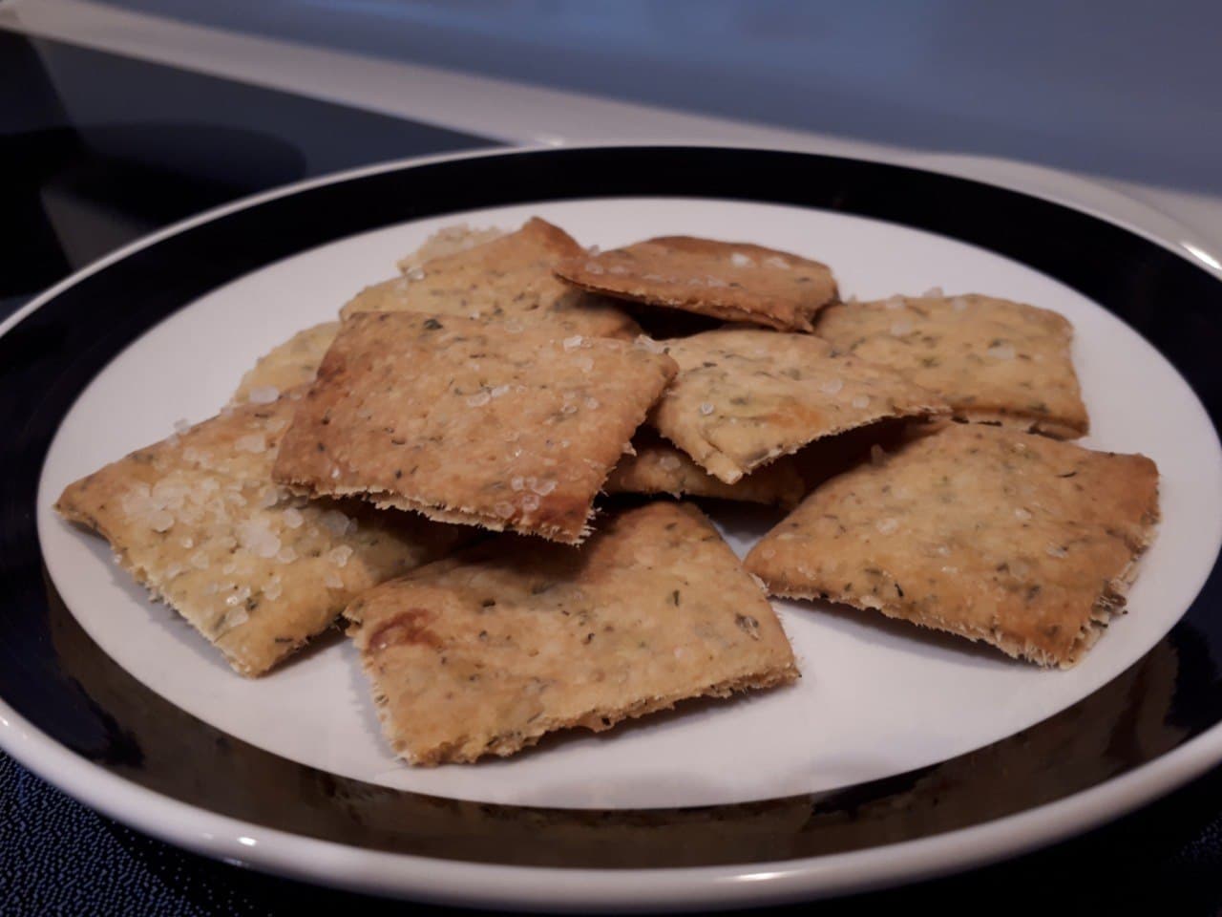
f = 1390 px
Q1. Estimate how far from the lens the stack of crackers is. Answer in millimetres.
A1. 176 millimetres

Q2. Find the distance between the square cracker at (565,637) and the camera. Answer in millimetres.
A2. 169 millimetres

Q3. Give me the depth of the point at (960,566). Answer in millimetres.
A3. 173 millimetres

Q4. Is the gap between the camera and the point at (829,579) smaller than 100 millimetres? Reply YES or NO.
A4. NO

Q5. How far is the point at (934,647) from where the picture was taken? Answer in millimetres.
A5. 172 millimetres

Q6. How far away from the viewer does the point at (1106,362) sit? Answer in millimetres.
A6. 211 millimetres

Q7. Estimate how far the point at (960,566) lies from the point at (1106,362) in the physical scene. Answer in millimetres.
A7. 57 millimetres

